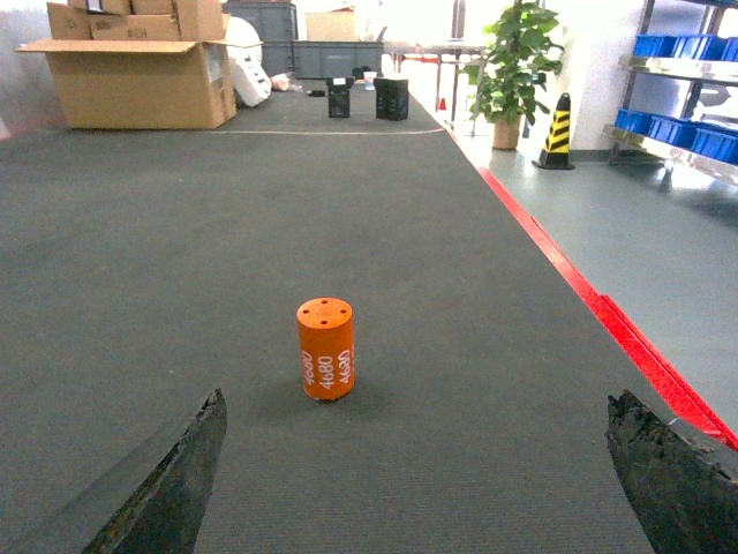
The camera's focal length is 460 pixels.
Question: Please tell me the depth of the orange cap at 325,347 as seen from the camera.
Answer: 0.364 m.

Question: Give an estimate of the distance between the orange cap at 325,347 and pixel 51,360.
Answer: 0.283 m.

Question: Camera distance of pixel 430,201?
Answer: 0.865 m.

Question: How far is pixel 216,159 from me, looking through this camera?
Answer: 1.113 m.

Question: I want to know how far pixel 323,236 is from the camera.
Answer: 0.721 m.

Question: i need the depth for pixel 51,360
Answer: 0.441 m.

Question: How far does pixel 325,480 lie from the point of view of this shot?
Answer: 0.324 m.

